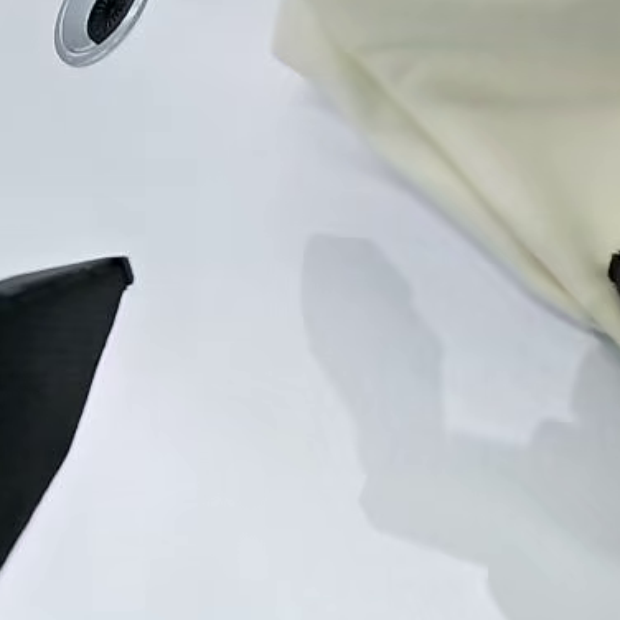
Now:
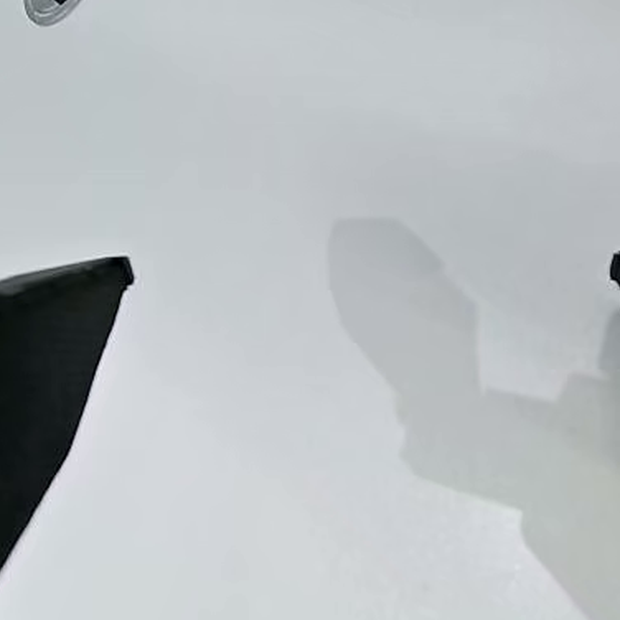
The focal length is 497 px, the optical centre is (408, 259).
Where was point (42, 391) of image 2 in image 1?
on the gripper
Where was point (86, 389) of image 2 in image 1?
on the gripper
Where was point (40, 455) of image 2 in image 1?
on the gripper
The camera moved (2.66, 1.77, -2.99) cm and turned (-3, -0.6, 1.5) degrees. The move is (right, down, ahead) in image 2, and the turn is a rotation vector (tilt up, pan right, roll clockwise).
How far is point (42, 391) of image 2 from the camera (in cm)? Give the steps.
Match in image 1: it moves with the camera, so can't triangulate
Estimated depth ≈ 7.6 cm
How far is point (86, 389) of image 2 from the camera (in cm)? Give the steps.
Match in image 1: it moves with the camera, so can't triangulate
Estimated depth ≈ 8.8 cm
